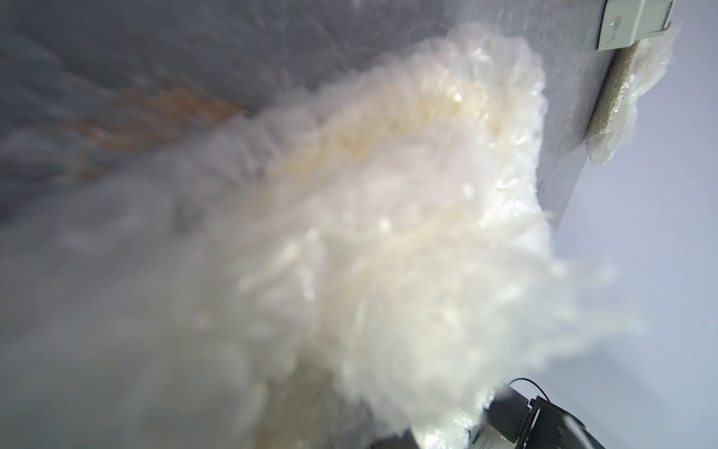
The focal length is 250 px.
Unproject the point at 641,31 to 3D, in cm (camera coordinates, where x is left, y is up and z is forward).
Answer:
(-26.5, 16.6, 23.4)

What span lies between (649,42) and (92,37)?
55.8 cm

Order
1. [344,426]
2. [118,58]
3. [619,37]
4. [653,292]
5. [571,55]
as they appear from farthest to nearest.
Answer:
[653,292] → [619,37] → [571,55] → [344,426] → [118,58]

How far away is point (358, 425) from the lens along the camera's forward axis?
0.206ft

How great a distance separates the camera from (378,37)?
0.205 ft

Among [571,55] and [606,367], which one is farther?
[606,367]

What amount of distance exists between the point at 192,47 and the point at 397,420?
0.285 ft

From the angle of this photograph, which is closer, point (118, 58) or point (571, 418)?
point (118, 58)

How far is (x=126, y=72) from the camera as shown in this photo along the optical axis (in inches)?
1.51

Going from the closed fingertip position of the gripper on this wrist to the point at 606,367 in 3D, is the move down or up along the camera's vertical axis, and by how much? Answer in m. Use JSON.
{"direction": "down", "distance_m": 0.270}

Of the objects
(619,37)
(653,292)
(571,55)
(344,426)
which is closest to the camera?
(344,426)

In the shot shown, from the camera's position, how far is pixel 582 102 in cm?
30.8

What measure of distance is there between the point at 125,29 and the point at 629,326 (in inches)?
33.10

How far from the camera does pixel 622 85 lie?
1.129ft

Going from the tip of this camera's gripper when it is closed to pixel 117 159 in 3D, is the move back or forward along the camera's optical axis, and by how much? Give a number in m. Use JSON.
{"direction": "back", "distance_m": 0.054}

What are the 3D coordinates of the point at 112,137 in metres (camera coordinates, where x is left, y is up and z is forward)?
(0.040, 0.012, 0.040)

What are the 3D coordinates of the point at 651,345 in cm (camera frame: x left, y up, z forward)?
(-62.4, -24.9, 53.5)

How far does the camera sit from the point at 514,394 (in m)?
0.37

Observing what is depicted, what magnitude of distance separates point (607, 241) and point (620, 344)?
224 mm

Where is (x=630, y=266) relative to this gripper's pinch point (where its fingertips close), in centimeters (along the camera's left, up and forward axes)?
(-57.4, -4.0, 43.5)

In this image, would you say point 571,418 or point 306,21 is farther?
point 571,418

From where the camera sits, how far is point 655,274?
511mm

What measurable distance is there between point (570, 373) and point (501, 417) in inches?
16.93

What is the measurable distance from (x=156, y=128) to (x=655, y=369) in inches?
35.07

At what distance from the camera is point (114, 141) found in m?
0.04

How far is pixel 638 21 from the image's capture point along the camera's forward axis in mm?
228

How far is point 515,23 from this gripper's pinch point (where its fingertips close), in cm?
14.7
